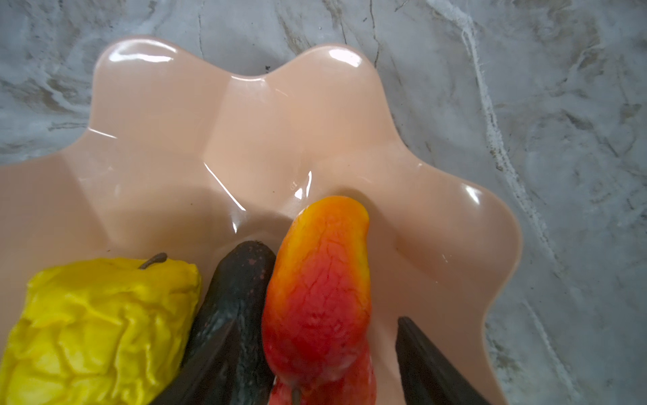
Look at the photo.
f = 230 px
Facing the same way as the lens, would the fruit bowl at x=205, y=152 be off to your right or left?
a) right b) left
b
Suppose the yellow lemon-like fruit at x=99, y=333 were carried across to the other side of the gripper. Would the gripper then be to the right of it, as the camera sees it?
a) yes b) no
b
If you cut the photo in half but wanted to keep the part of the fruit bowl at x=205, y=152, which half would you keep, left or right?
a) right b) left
b
